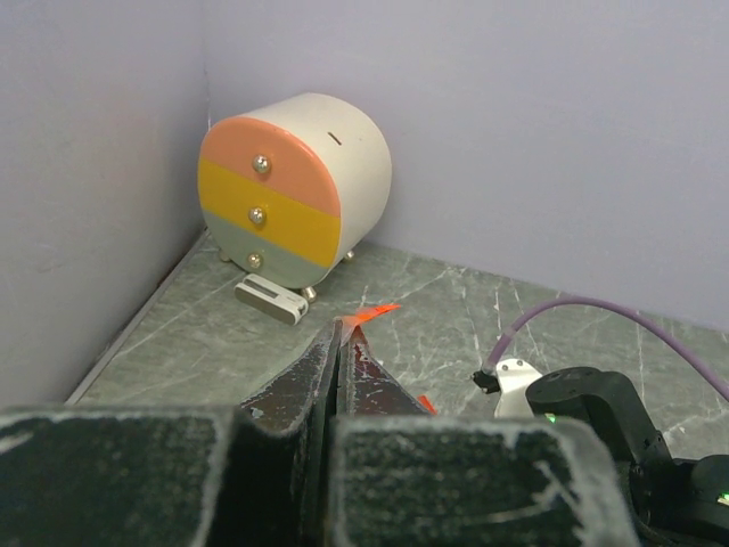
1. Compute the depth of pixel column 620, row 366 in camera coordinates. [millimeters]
695
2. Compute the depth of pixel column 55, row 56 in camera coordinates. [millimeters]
392
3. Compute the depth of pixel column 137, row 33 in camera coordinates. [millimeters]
493
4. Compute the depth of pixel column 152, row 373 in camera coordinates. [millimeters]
538
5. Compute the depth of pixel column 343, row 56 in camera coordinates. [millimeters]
631
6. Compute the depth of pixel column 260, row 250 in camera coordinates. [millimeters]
634
